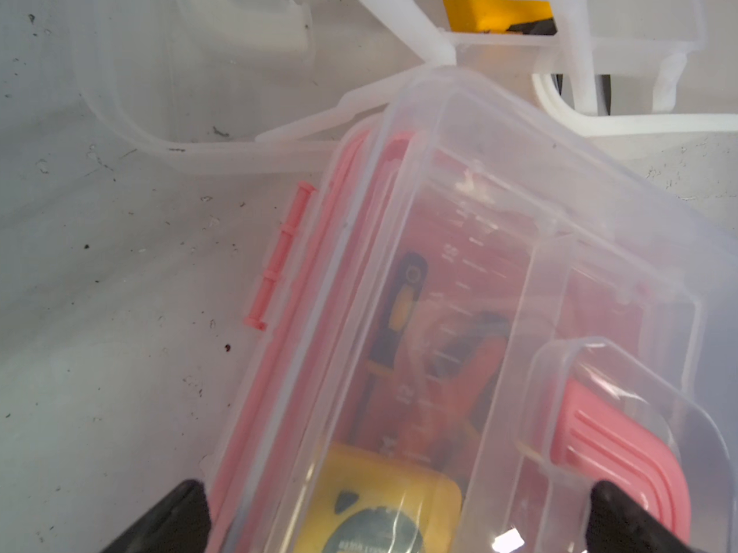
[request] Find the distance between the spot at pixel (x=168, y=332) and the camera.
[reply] 0.188 m
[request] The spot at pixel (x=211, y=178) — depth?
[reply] 0.198 m
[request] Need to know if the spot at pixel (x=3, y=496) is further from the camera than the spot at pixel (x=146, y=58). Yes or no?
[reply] no
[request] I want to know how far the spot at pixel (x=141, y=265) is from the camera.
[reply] 0.188 m
